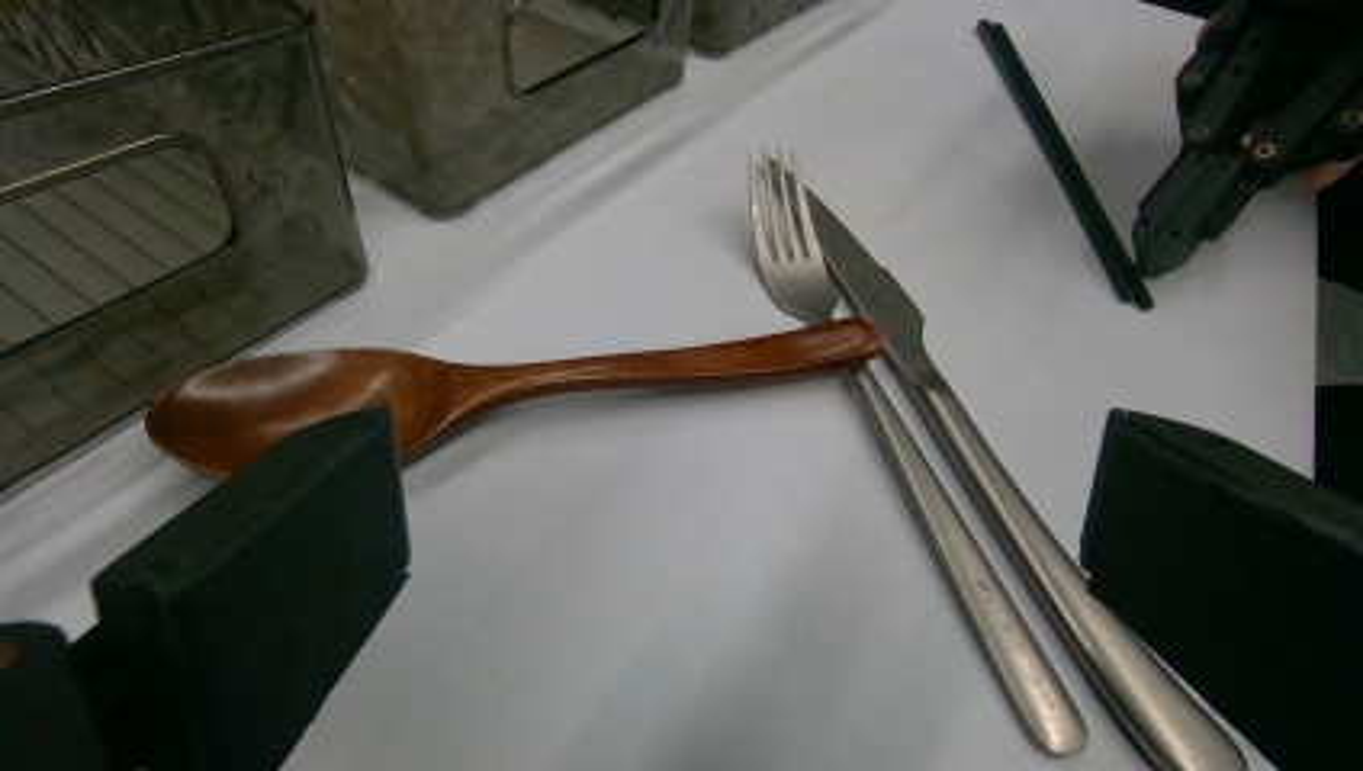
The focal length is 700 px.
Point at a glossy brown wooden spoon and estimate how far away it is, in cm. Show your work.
Location: (220, 416)
Edges: (145, 424), (869, 358)
Size in the image = sqrt((869 - 145)^2 + (424 - 358)^2) = 727 px
Actual size ≈ 18.0 cm
Distance from the camera = focal length * actual size / size in the image = 700 * 18.0 / 727 = 17.3 cm
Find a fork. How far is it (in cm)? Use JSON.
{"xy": [798, 281], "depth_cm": 23.0}
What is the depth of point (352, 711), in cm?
13.5
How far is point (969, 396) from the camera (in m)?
0.210
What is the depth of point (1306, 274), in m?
0.273
